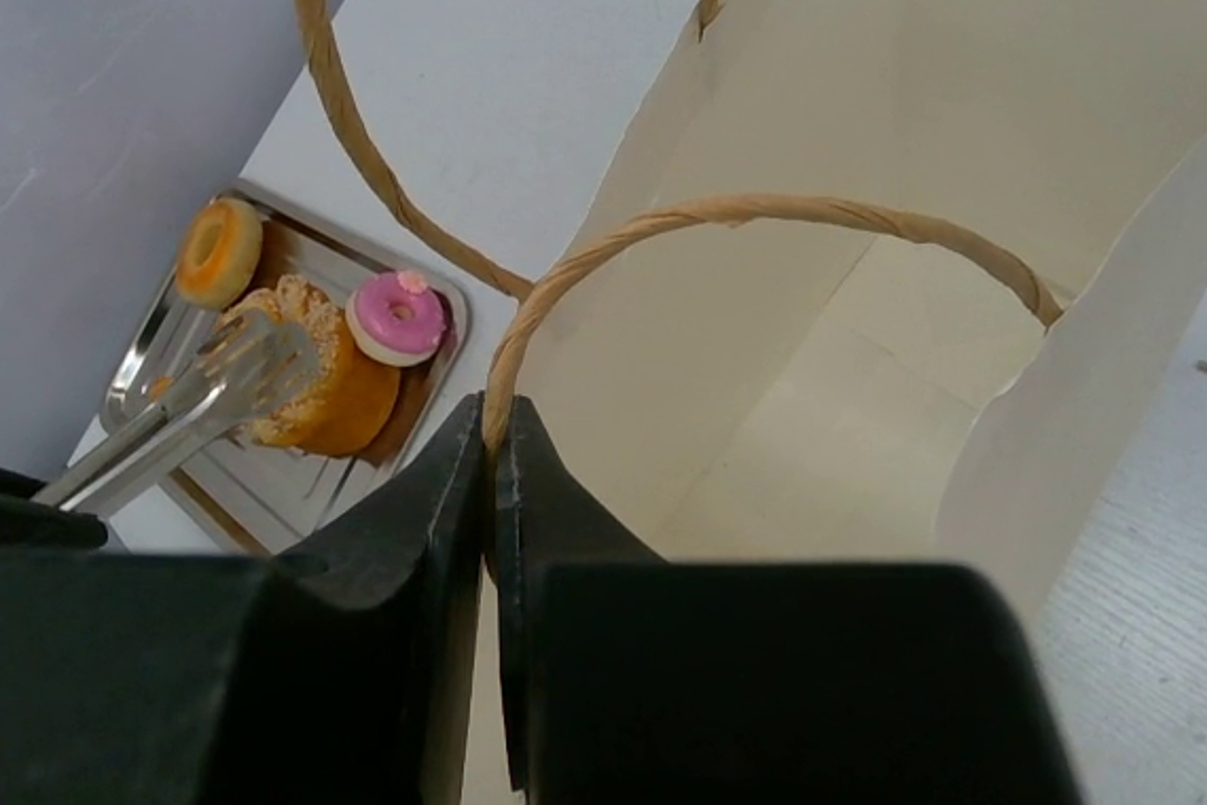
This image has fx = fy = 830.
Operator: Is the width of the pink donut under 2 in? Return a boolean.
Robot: False
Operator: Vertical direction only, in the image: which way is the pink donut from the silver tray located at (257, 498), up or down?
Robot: Up
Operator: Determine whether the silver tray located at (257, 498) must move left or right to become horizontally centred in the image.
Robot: Right
